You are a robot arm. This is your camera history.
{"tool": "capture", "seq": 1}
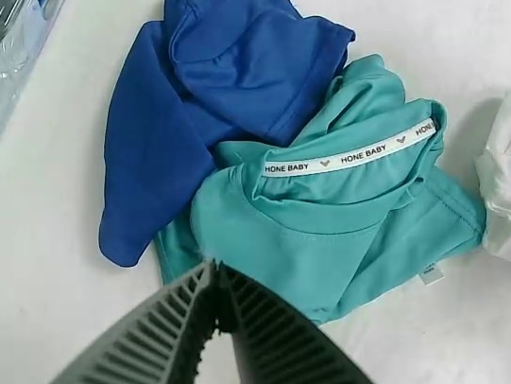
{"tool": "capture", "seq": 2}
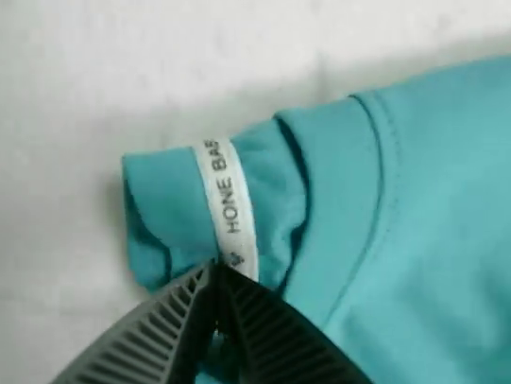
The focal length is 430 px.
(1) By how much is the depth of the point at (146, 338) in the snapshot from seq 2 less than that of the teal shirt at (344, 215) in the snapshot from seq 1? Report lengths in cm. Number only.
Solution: 17.2
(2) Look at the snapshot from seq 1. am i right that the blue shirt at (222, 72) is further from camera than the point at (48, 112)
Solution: no
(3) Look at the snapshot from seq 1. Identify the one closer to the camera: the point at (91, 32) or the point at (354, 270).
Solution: point at (354, 270)
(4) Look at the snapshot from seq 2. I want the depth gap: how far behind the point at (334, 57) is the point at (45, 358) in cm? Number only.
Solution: 2.7
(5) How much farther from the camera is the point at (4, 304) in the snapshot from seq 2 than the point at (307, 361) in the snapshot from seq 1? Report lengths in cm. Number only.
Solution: 5.4
